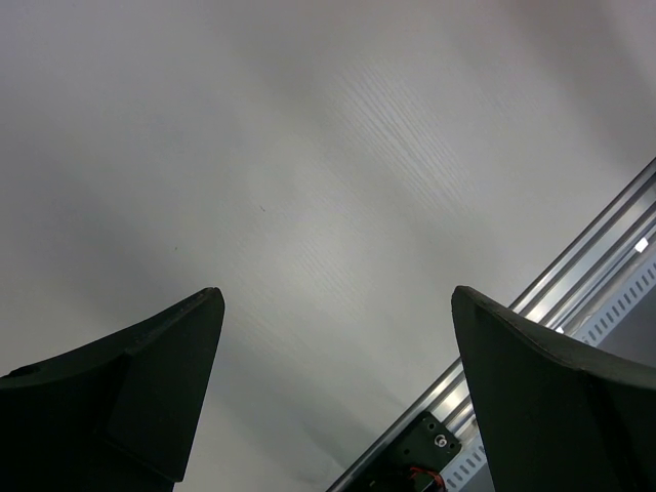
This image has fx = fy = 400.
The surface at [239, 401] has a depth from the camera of 40.0 centimetres.
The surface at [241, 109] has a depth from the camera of 35.6 centimetres.
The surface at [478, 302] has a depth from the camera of 12.2 centimetres.
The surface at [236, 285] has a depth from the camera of 38.1 centimetres.
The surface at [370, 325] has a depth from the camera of 42.0 centimetres.
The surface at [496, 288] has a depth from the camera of 44.9 centimetres.
